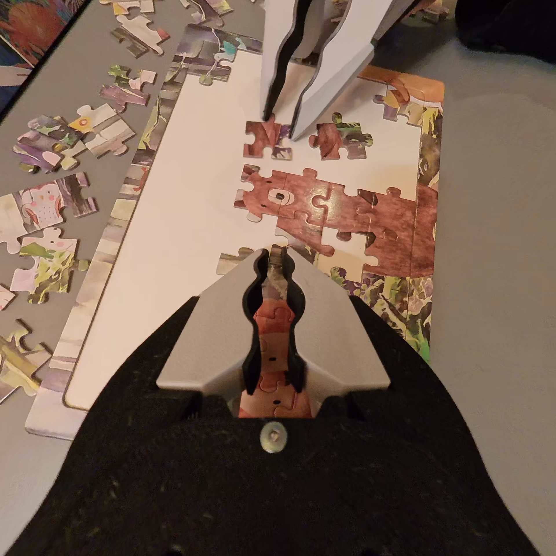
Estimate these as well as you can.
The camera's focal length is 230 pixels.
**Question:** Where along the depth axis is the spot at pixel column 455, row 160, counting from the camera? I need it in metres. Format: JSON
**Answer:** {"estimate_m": 0.179}

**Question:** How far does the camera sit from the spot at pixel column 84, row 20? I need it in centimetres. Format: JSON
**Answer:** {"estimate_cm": 18.4}

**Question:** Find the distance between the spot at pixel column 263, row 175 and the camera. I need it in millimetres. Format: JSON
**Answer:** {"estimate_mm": 166}

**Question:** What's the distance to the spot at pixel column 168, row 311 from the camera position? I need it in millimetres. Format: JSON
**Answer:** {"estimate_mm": 142}

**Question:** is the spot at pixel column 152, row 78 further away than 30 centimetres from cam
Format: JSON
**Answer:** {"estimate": false}

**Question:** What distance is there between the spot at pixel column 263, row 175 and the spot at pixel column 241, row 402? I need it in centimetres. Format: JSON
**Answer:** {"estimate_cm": 14.9}

